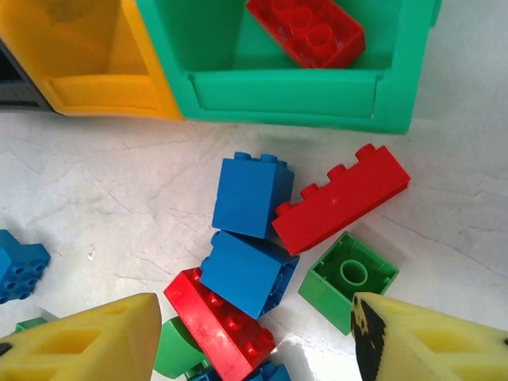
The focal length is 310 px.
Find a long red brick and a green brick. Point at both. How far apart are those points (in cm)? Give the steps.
Long red brick: at (341, 198), depth ≈ 14.1 cm
Green brick: at (349, 278), depth ≈ 15.5 cm
Difference in the image plane ≈ 4.1 cm
Depth difference = 15.5 − 14.1 = 1.4 cm
Straight-line distance = √(difference in the image plane² + depth difference²) = √(4.1² + 1.4²) = 4.3 cm
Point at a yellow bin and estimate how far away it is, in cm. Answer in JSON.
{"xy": [87, 55], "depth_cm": 24.0}
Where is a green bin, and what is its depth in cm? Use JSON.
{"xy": [302, 87], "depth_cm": 14.2}
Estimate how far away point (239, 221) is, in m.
0.162
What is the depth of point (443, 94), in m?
0.155
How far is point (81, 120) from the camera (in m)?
0.273
